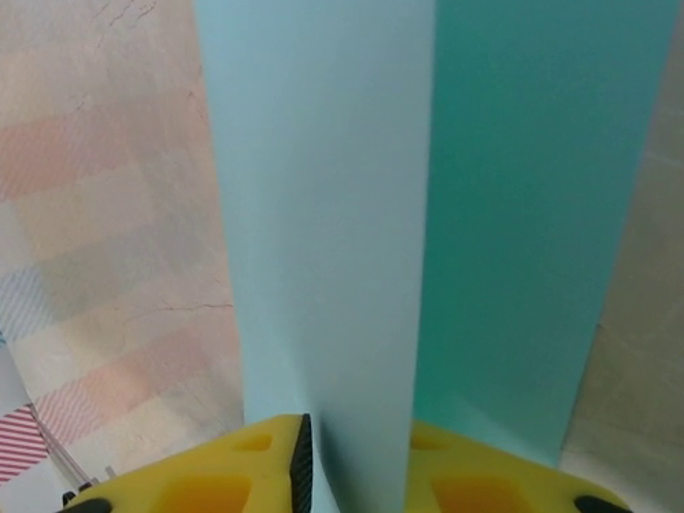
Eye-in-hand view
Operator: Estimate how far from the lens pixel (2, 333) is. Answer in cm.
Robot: 62.7
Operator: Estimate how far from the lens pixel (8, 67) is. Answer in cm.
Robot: 23.5
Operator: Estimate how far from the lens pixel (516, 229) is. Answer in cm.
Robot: 8.1
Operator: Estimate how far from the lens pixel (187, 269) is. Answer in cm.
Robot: 17.6
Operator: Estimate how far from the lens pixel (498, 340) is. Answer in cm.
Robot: 9.1
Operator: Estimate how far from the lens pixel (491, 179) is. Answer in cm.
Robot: 8.0
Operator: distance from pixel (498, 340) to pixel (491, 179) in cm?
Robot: 2.8
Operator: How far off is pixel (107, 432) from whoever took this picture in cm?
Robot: 38.1
